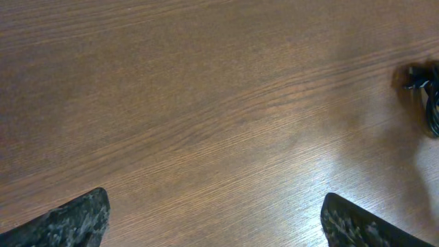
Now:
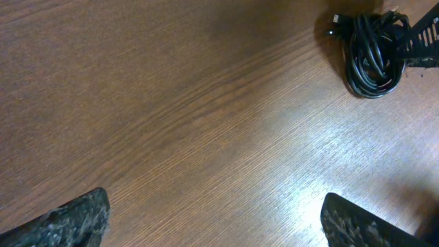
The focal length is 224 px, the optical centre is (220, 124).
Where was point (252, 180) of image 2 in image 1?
[307, 167]
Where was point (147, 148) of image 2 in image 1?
[229, 121]
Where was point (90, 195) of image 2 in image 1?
on the gripper
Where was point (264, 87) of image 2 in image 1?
[329, 93]
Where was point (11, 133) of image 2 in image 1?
[142, 88]
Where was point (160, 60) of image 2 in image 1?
[250, 56]
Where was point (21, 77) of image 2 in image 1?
[155, 52]
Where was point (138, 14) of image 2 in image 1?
[240, 19]
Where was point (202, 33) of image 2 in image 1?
[285, 41]
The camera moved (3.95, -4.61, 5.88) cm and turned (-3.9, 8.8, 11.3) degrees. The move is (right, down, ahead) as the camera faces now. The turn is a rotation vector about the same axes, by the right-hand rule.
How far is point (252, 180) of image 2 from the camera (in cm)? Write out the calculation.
In image 1: (307, 167)
Lens distortion: small
Corrected for the turn = (307, 167) rotated by (3.9, -8.8, -11.3) degrees = (274, 136)
Disparity in y = 136 − 180 = -44 px
Pixels from centre = 136 − 124 = 12 px
Depth = (focal length × move down − pixels from centre × move ahead) ÷ disparity = (224 × (-4.61) − 12 × 5.88) ÷ (-44) = (-1032.64 − 70.56) ÷ (-44) = -1103.2 ÷ (-44) = 25.1 cm
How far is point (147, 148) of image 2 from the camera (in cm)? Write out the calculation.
In image 1: (229, 121)
Lens distortion: small
Corrected for the turn = (229, 121) rotated by (3.9, -8.8, -11.3) degrees = (192, 107)
Disparity in x = 192 − 147 = 45 px
Pixels from centre = 192 − 220 = -28 px
Depth = (focal length × move right − pixels from centre × move ahead) ÷ disparity = (224 × 3.95 − (-28) × 5.88) ÷ 45 = (884.8 − (-164.64)) ÷ 45 = 1049.44 ÷ 45 = 23.3 cm
